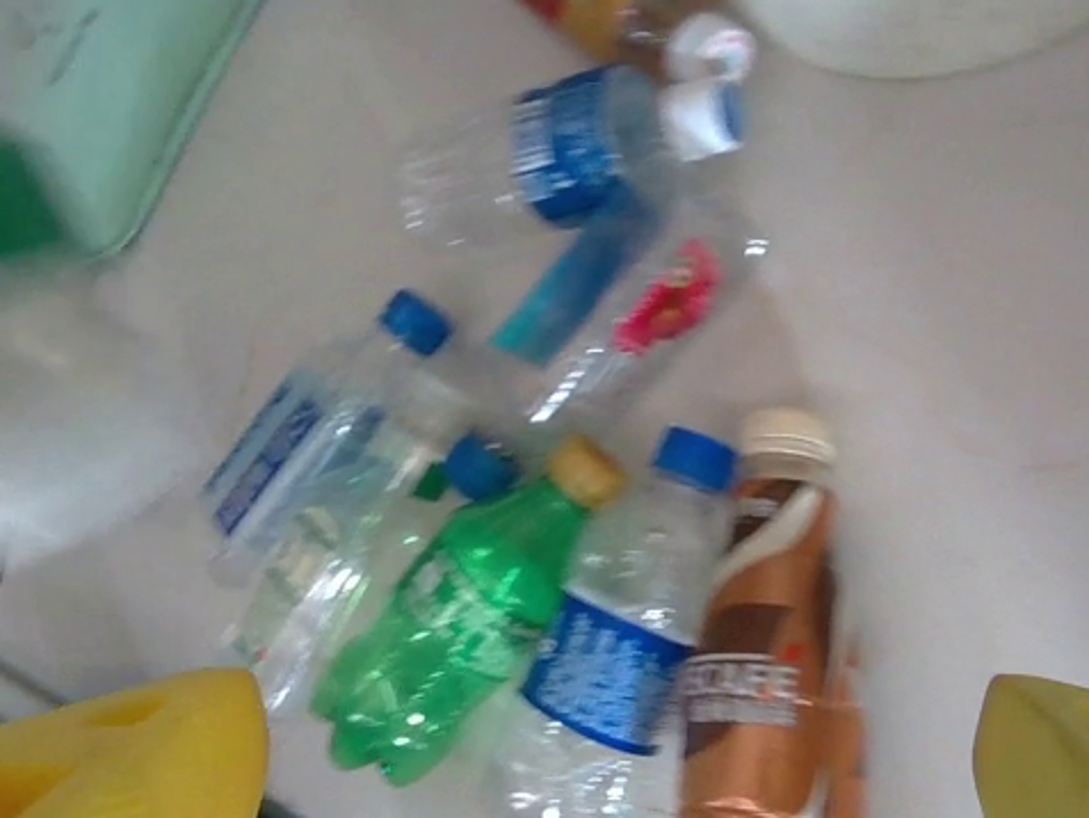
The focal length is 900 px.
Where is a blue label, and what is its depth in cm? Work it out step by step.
Position in the image: (601, 677)
Edges: (539, 649), (664, 703)
Span in the image = sqrt((664 - 539)**2 + (703 - 649)**2) = 136 px
True span ~ 4.7 cm
Depth = focal length * true span / span in the image = 900 * 4.7 / 136 = 31.1 cm
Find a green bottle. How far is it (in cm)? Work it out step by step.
Position in the image: (473, 602)
Edges: (342, 766), (602, 453)
Span in the image = sqrt((602 - 342)**2 + (766 - 453)**2) = 407 px
True span ~ 16.1 cm
Depth = focal length * true span / span in the image = 900 * 16.1 / 407 = 35.6 cm
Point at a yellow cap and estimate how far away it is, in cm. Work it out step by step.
Position in the image: (585, 476)
Edges: (559, 448), (611, 500)
Span in the image = sqrt((611 - 559)**2 + (500 - 448)**2) = 74 px
True span ~ 2.8 cm
Depth = focal length * true span / span in the image = 900 * 2.8 / 74 = 34.1 cm
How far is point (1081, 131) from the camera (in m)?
0.319
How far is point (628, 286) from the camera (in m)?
0.343
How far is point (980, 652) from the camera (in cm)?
29.5
